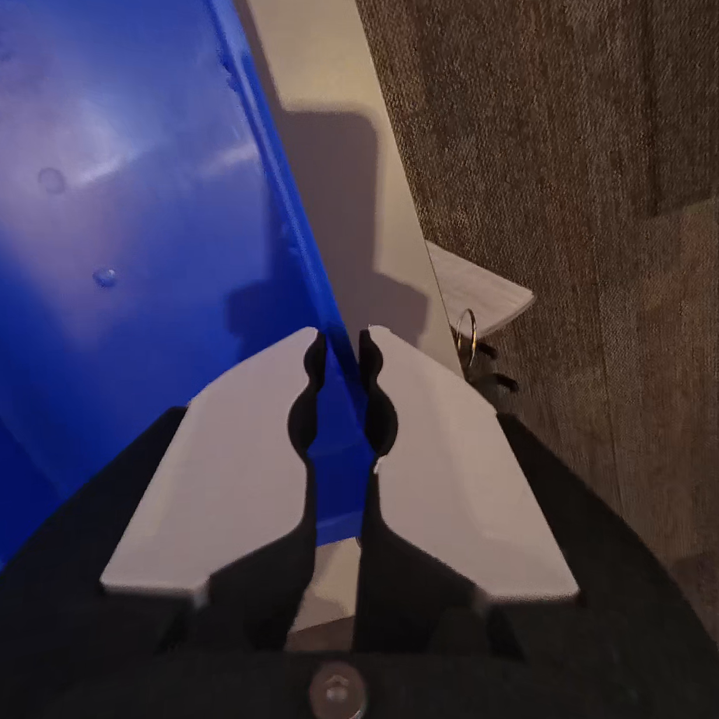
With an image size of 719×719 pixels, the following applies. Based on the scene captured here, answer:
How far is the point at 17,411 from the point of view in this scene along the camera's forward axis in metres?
0.24

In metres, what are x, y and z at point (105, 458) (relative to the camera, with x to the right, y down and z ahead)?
(-0.142, 0.055, 0.255)

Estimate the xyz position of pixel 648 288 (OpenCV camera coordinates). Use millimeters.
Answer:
(612, -151, 1028)

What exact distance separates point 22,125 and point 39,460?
16.9cm

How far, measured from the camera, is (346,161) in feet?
0.68

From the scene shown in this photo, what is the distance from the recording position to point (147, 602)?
0.06 m

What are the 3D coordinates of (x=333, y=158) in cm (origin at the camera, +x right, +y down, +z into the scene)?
(-1.2, -8.7, 20.5)

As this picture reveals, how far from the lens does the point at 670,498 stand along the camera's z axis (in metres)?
1.27

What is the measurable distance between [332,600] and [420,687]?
0.30 meters

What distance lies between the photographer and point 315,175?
20.8 cm

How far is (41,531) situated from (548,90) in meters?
1.02

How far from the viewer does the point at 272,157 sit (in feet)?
0.37

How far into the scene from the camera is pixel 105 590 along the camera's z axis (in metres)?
0.06

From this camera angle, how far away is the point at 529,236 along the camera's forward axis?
96.8 cm

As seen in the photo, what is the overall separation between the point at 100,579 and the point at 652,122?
1.11 metres

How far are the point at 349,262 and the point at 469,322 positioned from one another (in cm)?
37.5

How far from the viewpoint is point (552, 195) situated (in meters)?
0.94

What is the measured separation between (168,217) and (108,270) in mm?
40
